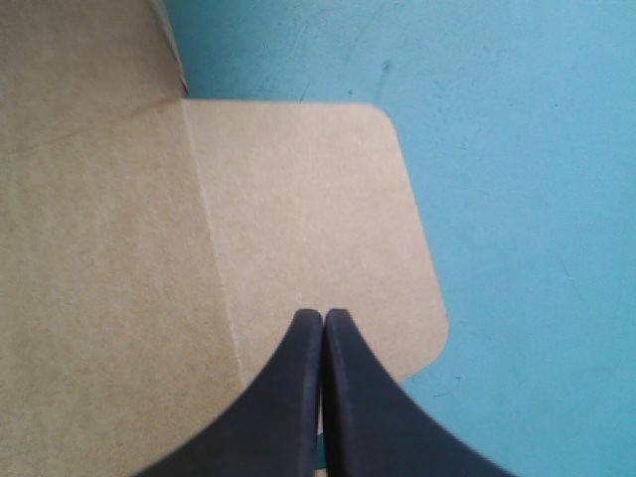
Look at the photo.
Q1. What is the distance between the camera and the surface at (x=369, y=228) (inches)? Return JSON.
A1. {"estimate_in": 13.0}

Q2. What is the distance between the camera and the surface at (x=499, y=174) (inches)? Return JSON.
A2. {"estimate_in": 13.9}

Q3. What is the distance between the camera and the surface at (x=176, y=363) (inches)? Return JSON.
A3. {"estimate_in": 11.3}

